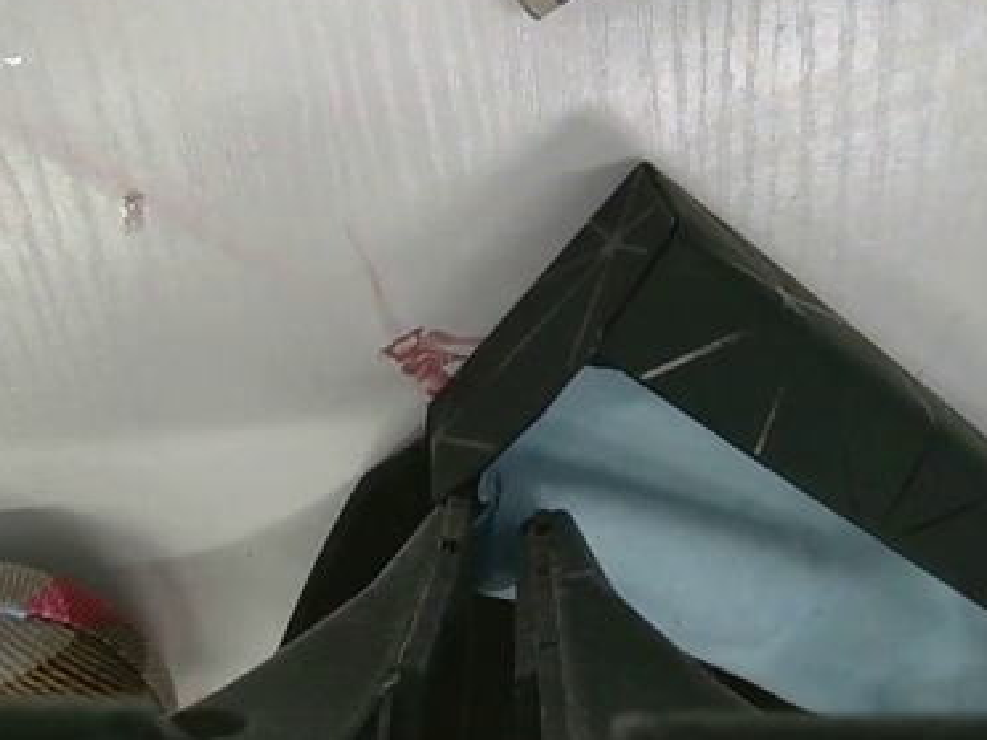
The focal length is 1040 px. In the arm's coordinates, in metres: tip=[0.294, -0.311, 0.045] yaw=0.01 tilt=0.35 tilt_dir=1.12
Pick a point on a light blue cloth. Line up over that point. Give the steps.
Light blue cloth: at (762, 584)
Spot straight below the gripper: (495, 490)
Error right in the picture ≈ 0.047 m
Error up in the picture ≈ -0.028 m
Picture right, in the arm's axes = (cos(yaw), sin(yaw)) = (cos(0.01), sin(0.01)) = (1.000, 0.010)
Picture up, in the arm's axes = (-sin(yaw), cos(yaw)) = (-0.010, 1.000)
Move = error right · picture right + error up · picture up = 0.047 · (1.000, 0.010) + (-0.028) · (-0.010, 1.000) = (0.047, -0.028) m
Goal = tip + move = (0.294, -0.311) + (0.047, -0.028) = (0.341, -0.339) m
Length of the move = √(0.047² + (-0.028)²) = 0.055 m
Lined up before the move (within 0.02 m)? 0.055 ≥ 0.02, so no
